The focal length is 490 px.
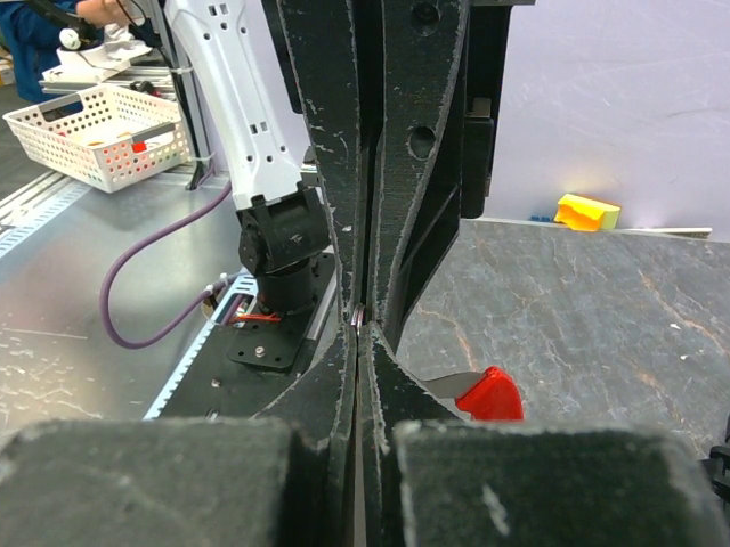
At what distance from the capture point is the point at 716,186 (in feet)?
2.296

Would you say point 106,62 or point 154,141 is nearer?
point 154,141

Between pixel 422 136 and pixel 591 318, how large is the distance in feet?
1.585

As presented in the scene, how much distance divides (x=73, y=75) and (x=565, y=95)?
1099mm

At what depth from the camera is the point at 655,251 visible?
0.651m

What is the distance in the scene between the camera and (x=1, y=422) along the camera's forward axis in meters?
0.452

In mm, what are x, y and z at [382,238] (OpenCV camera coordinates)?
(5, -11, 151)

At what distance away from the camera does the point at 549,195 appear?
30.08 inches

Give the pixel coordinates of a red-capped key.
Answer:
(489, 396)

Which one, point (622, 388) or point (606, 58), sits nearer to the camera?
point (622, 388)

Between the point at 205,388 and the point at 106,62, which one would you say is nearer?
the point at 205,388

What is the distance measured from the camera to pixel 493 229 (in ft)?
2.304

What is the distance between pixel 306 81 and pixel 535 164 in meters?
0.665

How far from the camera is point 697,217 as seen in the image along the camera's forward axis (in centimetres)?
73.3

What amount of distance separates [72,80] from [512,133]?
3.361 feet

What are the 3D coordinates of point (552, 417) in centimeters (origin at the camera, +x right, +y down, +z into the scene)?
(17.2, 13.2, 45.1)

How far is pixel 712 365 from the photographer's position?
49.5 centimetres

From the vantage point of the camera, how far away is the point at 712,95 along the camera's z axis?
0.632 meters
